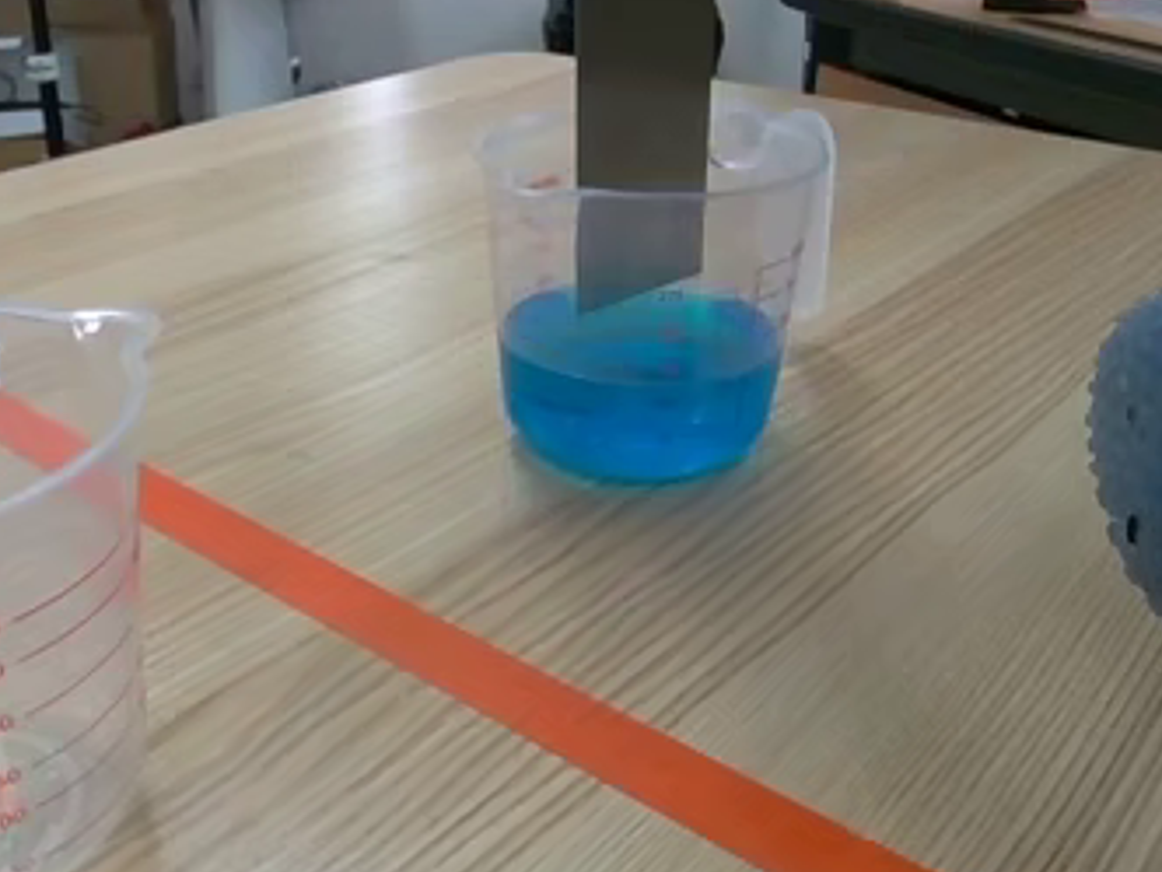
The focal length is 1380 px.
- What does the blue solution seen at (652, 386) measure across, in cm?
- Around 7.3 centimetres across.
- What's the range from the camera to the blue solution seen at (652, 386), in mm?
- Roughly 356 millimetres.
